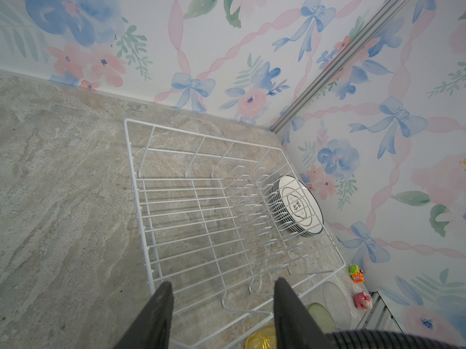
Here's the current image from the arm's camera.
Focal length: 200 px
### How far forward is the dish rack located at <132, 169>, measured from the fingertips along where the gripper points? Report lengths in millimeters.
Approx. 190 mm

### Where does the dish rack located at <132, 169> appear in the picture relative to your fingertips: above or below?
Above

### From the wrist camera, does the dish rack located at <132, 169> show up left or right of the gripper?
Left

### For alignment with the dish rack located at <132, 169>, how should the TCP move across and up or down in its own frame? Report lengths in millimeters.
Left by 119 mm, then down by 24 mm

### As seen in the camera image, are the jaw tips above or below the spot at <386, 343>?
Above

